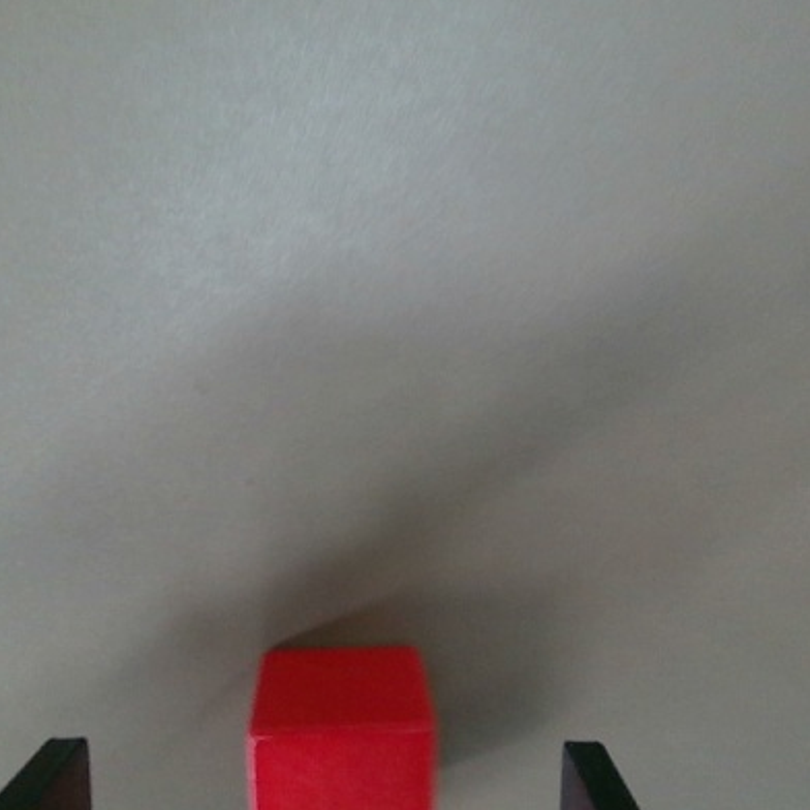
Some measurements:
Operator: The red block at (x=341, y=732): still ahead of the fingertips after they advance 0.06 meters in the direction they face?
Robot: no
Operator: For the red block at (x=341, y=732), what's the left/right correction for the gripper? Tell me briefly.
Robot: Approximately 0.001 meters right.
